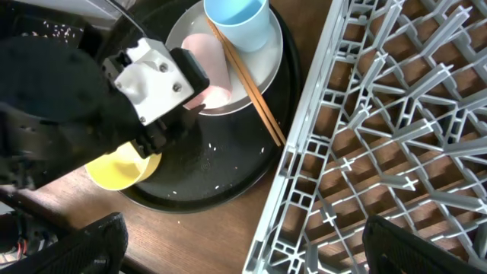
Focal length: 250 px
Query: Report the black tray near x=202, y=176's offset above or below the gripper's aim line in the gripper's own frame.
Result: down by 134 mm
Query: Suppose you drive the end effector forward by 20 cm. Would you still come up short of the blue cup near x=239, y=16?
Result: yes
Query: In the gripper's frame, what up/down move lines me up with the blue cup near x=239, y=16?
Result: up by 81 mm
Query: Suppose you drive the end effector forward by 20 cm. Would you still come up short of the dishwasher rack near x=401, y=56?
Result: yes
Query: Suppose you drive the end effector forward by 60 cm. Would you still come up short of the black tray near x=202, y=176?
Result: no
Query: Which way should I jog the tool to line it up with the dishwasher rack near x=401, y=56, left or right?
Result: right
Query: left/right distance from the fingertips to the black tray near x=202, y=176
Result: left by 60 mm
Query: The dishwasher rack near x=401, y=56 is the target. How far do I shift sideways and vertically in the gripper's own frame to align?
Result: right by 199 mm / up by 35 mm
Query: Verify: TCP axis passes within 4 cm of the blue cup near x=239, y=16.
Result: no
